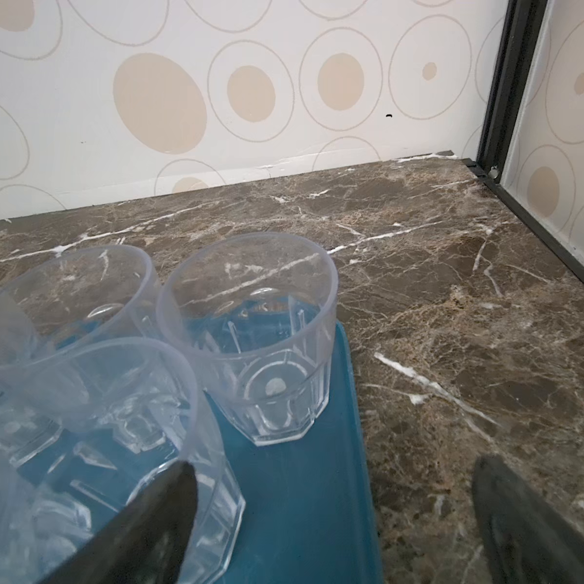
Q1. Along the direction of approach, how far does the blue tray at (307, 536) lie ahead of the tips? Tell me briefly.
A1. Around 3.1cm forward.

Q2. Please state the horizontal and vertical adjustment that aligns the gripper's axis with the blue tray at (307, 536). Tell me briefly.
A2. 1.3cm to the left and 8.5cm down in the gripper frame.

